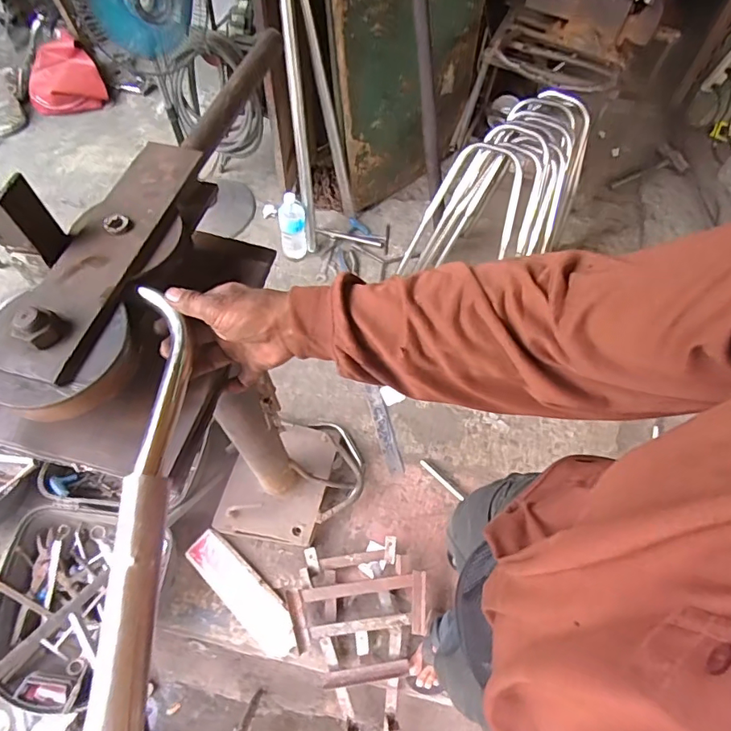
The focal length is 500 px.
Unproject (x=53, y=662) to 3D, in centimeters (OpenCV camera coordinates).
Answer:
(-66.9, 63.6, 107.2)

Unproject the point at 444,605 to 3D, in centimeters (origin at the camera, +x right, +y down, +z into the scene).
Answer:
(19.6, 59.1, 123.3)

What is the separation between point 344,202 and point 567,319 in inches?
63.49

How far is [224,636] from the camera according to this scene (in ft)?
3.89

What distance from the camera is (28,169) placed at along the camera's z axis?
1.95 m

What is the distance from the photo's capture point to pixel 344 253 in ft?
5.69

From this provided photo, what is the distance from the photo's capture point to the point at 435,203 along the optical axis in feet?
5.35

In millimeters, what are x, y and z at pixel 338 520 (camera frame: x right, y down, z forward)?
(-70, 402, 1295)

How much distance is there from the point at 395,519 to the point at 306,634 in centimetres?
35.0

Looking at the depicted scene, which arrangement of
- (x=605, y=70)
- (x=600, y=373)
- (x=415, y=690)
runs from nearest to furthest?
1. (x=600, y=373)
2. (x=415, y=690)
3. (x=605, y=70)

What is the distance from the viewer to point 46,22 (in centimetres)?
201.6

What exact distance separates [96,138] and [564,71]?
1.74 meters

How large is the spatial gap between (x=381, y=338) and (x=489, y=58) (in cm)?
145.8

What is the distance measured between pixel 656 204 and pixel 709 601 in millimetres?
2167

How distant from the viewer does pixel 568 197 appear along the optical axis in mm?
1564

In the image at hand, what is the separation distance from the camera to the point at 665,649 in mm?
207

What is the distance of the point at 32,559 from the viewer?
1.16 meters

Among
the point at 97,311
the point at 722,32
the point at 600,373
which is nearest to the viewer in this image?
the point at 600,373

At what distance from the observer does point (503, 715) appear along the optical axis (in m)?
0.41

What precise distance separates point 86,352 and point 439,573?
1.07m

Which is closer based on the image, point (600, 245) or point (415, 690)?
point (415, 690)

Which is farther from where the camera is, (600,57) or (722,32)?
(722,32)

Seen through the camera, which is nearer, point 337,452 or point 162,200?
point 162,200
